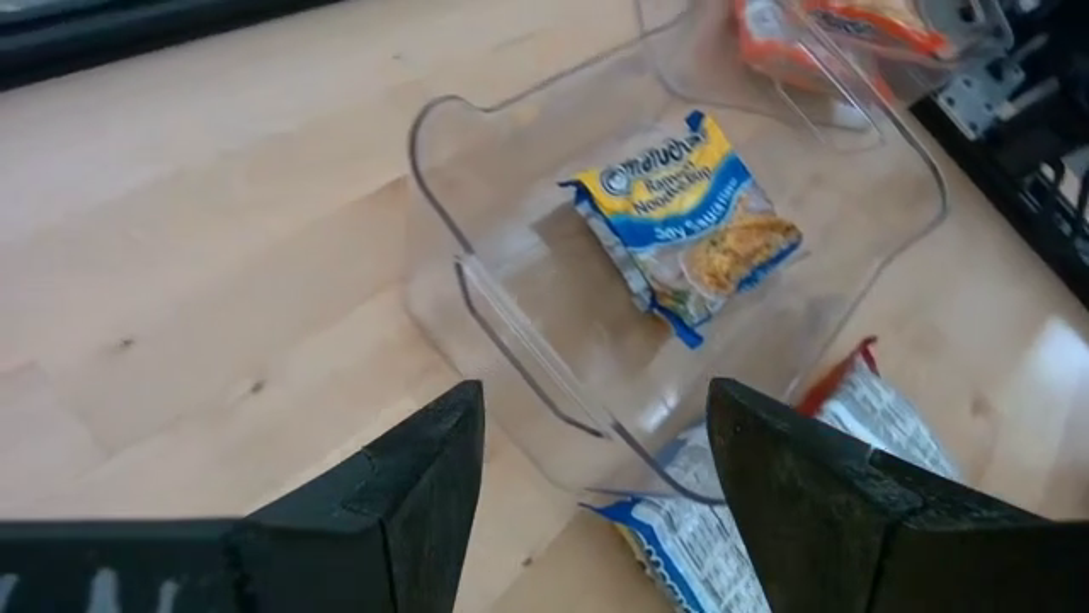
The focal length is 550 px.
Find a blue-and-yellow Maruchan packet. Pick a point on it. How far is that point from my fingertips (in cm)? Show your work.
Where the fingertips would meet: pixel (600, 408), depth ≈ 11.0 cm
Blue-and-yellow Maruchan packet: pixel (674, 205), depth ≈ 31.1 cm
Ahead = object depth - fingertip depth = 31.1 - 11.0 = 20.1 cm
Right of the fingertips ≈ 6.1 cm
Down from the fingertips ≈ -7.9 cm
Total distance = √(ahead² + right² + down²) = √(20.1² + 6.1² + (-7.9)²) = 22.4 cm
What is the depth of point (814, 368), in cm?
34.8
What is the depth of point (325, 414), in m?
0.233
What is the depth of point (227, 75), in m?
0.269
